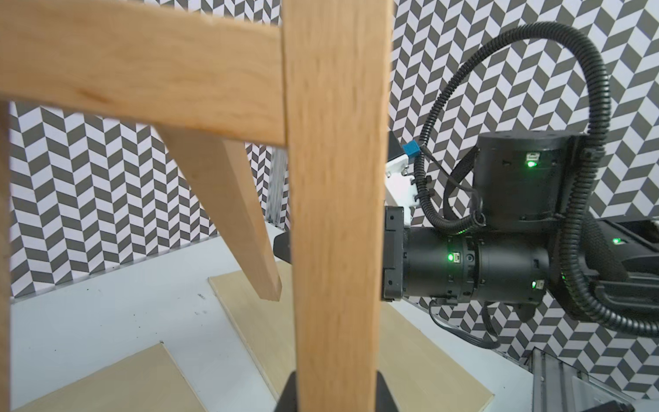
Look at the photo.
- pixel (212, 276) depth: 56.5 centimetres
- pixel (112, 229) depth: 54.0 centimetres
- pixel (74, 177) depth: 46.6 centimetres
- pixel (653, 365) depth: 52.2 centimetres
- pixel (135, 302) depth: 47.4 centimetres
